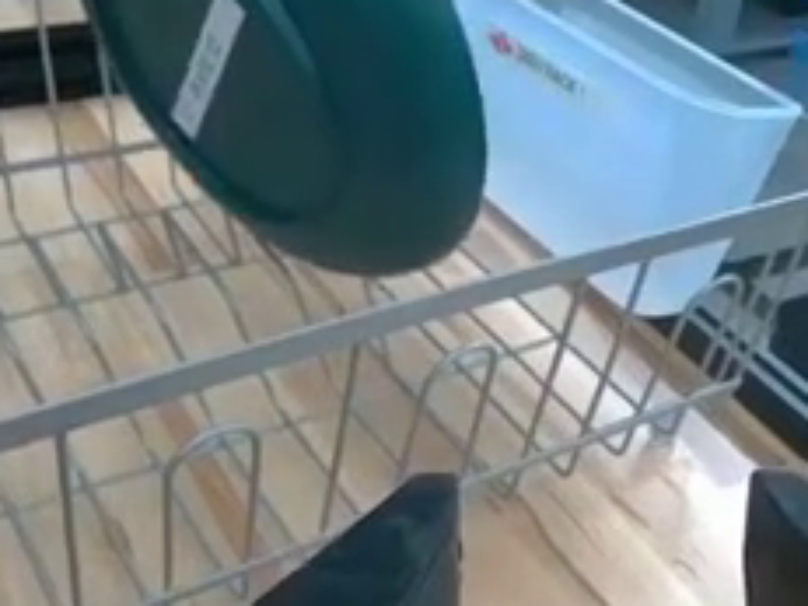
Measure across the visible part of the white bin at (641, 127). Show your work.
Physical size ≈ 10.9 cm
Edge pixels: (521, 229), (641, 16)
Size in the image = √((641 − 521)² + (229 − 16)²) = 244 px
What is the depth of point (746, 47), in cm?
318.4
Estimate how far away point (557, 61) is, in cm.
48.6
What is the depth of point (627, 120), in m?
0.459
